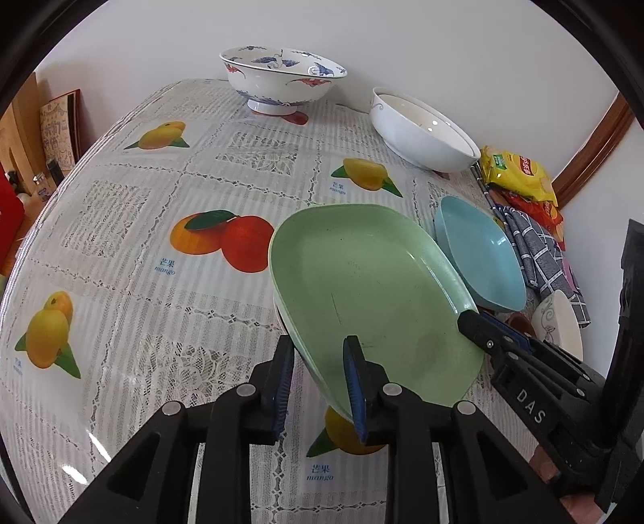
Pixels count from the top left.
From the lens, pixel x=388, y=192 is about 10 inches away.
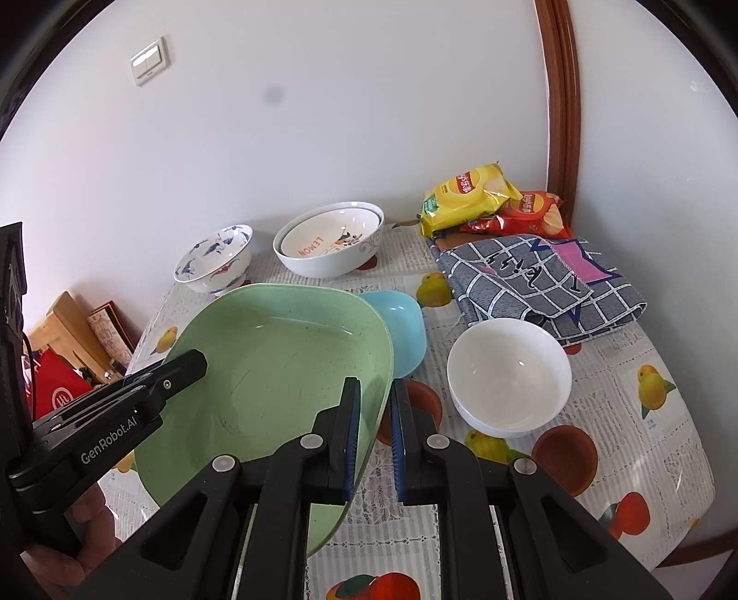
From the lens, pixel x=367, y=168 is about 20 inches away.
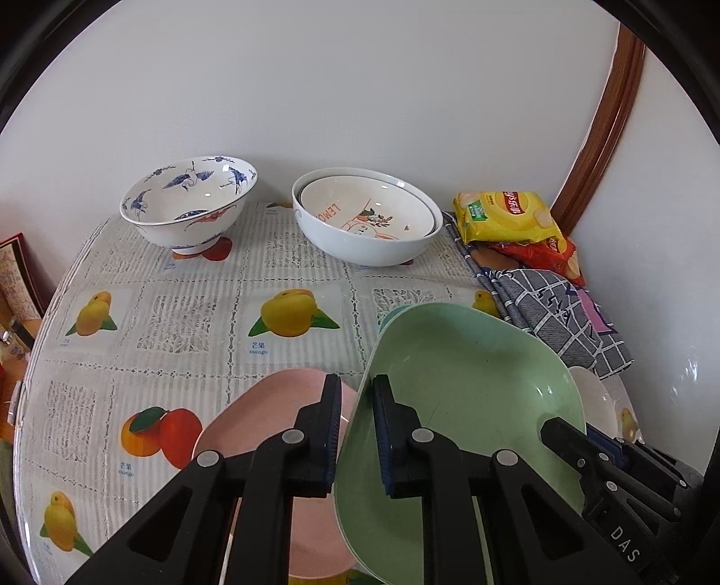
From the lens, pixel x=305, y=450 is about 3 inches away.
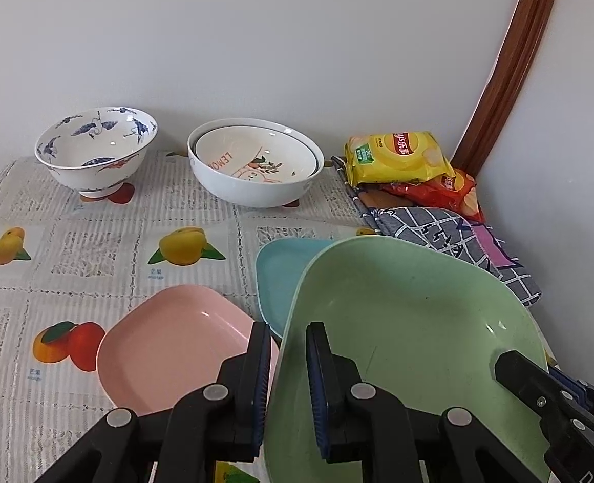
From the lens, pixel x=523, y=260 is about 22 inches away.
